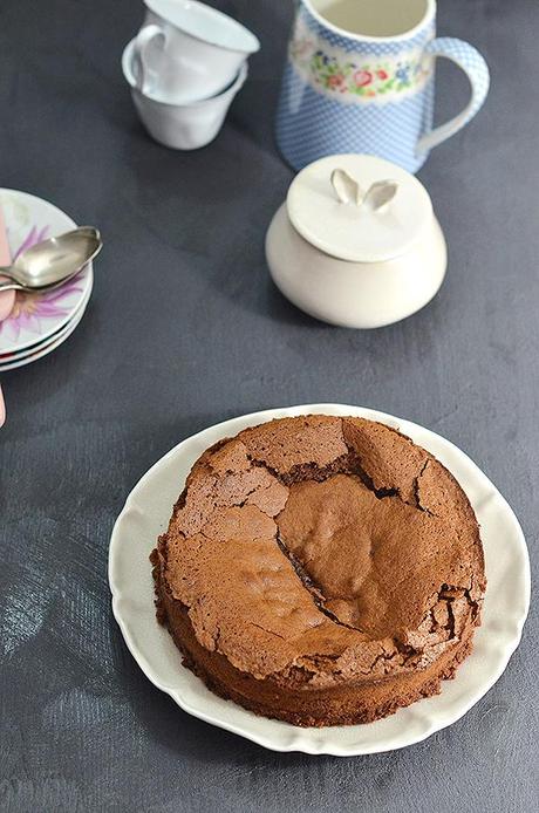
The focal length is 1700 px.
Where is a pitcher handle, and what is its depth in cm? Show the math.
Location: (476, 83)
Edge pixels: (441, 143), (466, 42)
Apparent size = √((466 - 441)² + (143 - 42)²) = 104 px
Physical size ≈ 8.0 cm
Depth = focal length · physical size / apparent size = 1700 · 8.0 / 104 = 130.8 cm
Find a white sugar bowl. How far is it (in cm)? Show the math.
Location: (357, 241)
Edge pixels: (282, 204), (437, 286)
Apparent size = √((437 - 282)² + (286 - 204)²) = 175 px
Physical size ≈ 12.7 cm
Depth = focal length · physical size / apparent size = 1700 · 12.7 / 175 = 123.4 cm
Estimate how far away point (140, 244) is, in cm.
133.0
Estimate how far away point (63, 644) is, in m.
1.118
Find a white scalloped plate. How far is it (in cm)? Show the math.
Location: (285, 735)
Edge pixels: (109, 580), (524, 619)
Apparent size = √((524 - 109)² + (619 - 580)²) = 417 px
Physical size ≈ 27.1 cm
Depth = focal length · physical size / apparent size = 1700 · 27.1 / 417 = 110.5 cm
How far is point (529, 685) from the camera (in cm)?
112.1
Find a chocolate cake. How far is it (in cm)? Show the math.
Location: (320, 572)
Edge pixels: (154, 551), (482, 593)
Apparent size = √((482 - 154)² + (593 - 551)²) = 331 px
Physical size ≈ 21.1 cm
Depth = focal length · physical size / apparent size = 1700 · 21.1 / 331 = 108.4 cm
